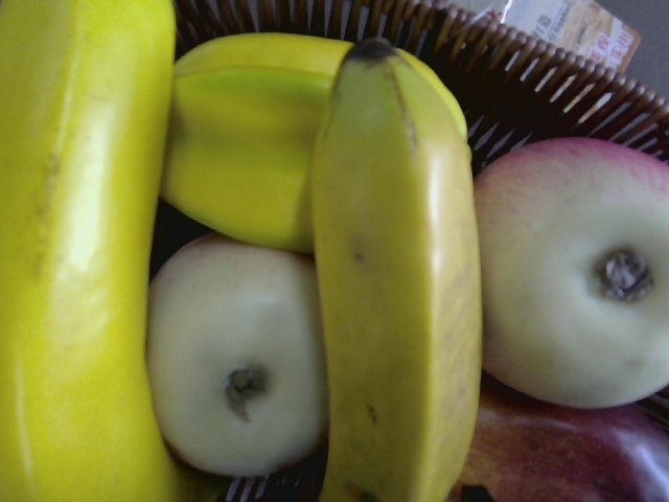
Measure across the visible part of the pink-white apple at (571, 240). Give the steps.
Physical span: about 7.6 cm
Endpoints: (571, 138), (571, 405)
Span in pixels = 405 - 138 = 267 px
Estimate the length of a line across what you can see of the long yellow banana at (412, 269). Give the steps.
Physical span: about 3.8 cm
Endpoints: (318, 272), (478, 268)
Span in pixels = sqrt((478 - 318)^2 + (272 - 268)^2) = 160 px
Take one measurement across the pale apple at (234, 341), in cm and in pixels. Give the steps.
Physical span: about 6.7 cm
Endpoints: (227, 238), (244, 475)
Span in pixels = sqrt((244 - 227)^2 + (475 - 238)^2) = 238 px
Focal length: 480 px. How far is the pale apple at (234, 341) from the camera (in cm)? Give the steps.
Depth = focal length * physical span / span in pixels = 480 * 6.7 / 238 = 13.5 cm
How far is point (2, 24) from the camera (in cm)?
10.7
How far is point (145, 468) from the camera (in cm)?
11.8
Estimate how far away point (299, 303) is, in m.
0.130
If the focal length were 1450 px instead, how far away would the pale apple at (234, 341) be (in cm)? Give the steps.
Depth = focal length * physical span / span in pixels = 1450 * 6.7 / 238 = 40.8 cm
